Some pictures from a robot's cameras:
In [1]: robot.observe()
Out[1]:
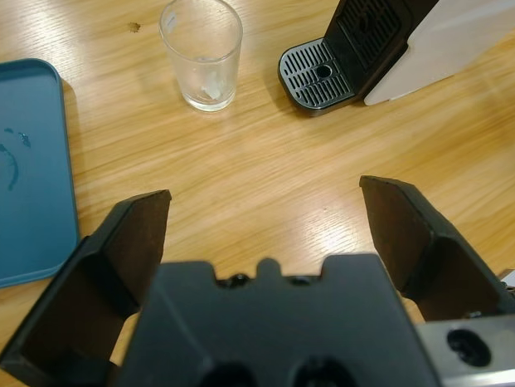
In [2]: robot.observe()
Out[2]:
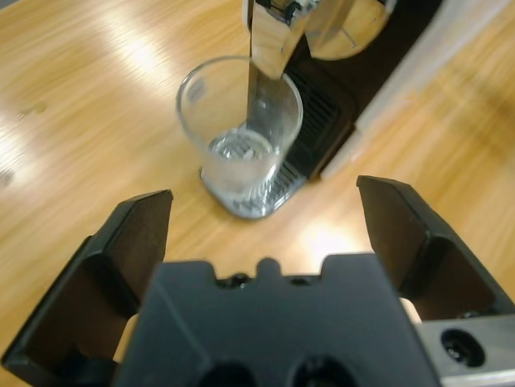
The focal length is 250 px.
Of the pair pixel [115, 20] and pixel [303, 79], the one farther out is pixel [115, 20].
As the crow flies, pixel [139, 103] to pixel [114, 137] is 45 millimetres.
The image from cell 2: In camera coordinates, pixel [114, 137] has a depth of 250 millimetres.
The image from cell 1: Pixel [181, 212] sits 270 millimetres from the camera.
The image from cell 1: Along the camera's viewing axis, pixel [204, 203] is 275 millimetres out.
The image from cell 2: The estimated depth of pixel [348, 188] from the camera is 256 millimetres.
